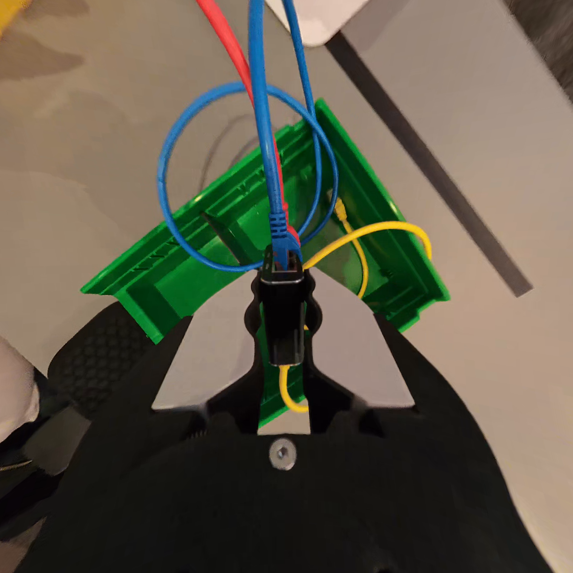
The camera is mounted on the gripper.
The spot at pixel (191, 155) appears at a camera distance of 31 centimetres.
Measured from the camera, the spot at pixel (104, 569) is 4 centimetres away.
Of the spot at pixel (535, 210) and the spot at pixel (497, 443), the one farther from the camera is the spot at pixel (497, 443).
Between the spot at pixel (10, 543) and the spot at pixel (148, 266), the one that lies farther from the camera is the spot at pixel (10, 543).
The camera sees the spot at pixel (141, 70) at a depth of 29 centimetres.
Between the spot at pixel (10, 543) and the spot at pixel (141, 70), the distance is 112 centimetres.
